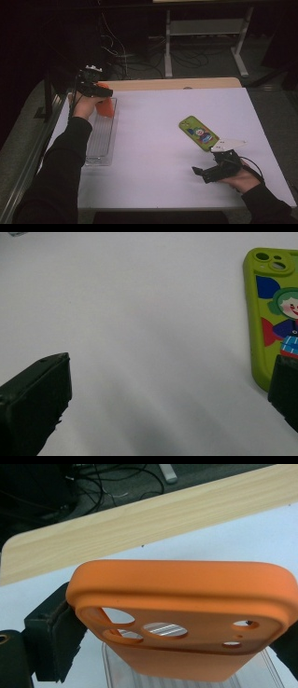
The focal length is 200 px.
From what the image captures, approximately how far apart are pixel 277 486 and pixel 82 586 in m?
0.35

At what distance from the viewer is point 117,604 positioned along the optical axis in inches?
2.38

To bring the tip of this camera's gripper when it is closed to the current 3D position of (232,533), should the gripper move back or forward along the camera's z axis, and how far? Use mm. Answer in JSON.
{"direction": "forward", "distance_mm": 136}

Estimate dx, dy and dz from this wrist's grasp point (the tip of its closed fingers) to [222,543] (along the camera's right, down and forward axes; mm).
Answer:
(77, -45, 131)

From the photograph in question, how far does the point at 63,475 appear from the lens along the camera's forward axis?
113.1cm

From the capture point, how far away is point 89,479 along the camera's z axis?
1.33 metres

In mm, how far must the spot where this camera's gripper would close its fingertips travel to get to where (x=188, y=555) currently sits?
136

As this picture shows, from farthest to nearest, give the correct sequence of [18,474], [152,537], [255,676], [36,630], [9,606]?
1. [18,474]
2. [152,537]
3. [9,606]
4. [255,676]
5. [36,630]

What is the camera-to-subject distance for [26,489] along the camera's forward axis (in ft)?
3.32

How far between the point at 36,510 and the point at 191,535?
112.8 centimetres

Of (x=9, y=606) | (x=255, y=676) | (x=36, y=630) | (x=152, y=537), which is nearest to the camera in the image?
(x=36, y=630)

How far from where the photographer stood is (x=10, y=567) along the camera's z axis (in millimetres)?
284

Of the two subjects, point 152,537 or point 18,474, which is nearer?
point 152,537

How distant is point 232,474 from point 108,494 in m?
0.79

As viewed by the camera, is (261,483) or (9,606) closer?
(9,606)

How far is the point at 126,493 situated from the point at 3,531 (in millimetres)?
717

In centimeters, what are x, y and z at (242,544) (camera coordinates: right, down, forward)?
(11.2, -3.7, 23.9)

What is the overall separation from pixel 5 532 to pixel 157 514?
3.622 ft

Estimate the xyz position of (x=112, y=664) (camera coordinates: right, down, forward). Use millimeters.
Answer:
(-36, 85, 195)

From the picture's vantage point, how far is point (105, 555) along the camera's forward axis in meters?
0.28

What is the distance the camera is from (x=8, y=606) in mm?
234

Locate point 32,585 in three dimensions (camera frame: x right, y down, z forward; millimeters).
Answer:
(-141, 12, 244)

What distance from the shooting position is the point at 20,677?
51mm

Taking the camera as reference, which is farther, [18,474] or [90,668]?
[18,474]

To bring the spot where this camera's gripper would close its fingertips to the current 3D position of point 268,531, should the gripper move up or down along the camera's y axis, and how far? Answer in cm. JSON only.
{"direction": "up", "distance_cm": 6.1}

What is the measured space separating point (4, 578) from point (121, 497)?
109.4cm

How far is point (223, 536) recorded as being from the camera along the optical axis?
0.25m
